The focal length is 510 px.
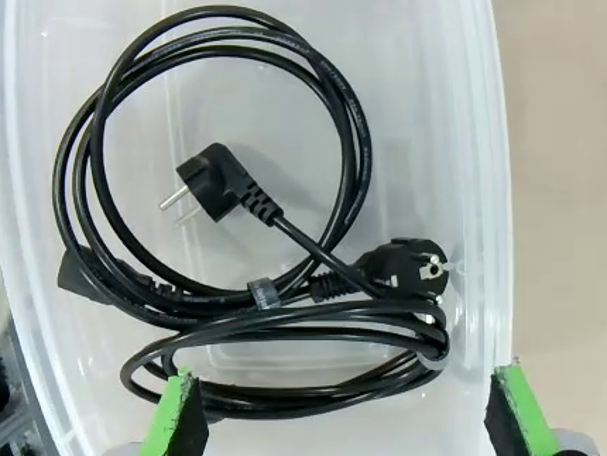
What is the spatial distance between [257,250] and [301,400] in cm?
9.2

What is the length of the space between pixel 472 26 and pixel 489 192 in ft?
0.192

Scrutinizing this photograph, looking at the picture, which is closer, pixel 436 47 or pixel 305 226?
pixel 436 47

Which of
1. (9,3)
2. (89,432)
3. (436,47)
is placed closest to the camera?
(9,3)

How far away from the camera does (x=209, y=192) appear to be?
26.1 centimetres

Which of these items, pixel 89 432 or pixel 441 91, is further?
pixel 441 91

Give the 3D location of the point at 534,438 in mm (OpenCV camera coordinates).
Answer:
(53, 49, 103)

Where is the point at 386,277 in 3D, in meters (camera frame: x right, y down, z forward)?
(0.039, 0.023, 0.241)

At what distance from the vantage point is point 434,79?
0.874ft

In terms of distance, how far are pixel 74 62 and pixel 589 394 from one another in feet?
1.212

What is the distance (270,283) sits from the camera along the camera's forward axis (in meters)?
0.237

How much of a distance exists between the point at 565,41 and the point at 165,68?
8.59 inches

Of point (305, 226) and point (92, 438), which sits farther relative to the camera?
point (305, 226)

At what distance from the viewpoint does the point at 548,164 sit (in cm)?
26.5

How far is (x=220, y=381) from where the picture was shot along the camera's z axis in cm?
32.3

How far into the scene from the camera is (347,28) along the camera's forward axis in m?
0.268

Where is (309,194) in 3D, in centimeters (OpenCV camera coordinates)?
(0.3, -1.9, 29.0)

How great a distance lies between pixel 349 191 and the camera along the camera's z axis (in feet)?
0.841

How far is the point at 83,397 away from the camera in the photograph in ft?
0.784

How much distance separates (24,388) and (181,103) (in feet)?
4.496

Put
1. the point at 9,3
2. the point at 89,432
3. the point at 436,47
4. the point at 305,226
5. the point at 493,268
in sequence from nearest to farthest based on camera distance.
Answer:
the point at 493,268, the point at 9,3, the point at 89,432, the point at 436,47, the point at 305,226

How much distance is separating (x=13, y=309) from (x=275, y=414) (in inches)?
6.06

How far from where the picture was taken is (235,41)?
10.52 inches
